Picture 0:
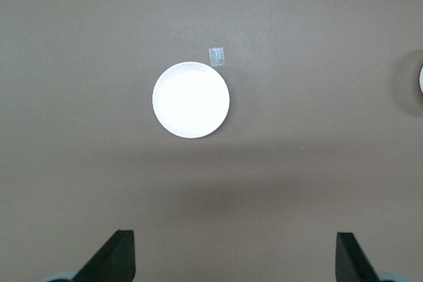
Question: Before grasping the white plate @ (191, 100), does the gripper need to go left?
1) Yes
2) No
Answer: 1) Yes

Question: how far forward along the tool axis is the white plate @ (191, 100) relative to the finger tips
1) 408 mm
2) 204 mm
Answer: 1) 408 mm

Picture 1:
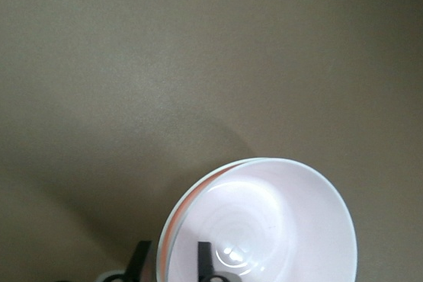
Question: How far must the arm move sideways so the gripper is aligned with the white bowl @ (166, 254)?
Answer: left: 4 mm

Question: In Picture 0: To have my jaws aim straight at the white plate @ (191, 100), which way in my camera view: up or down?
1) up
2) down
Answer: 1) up

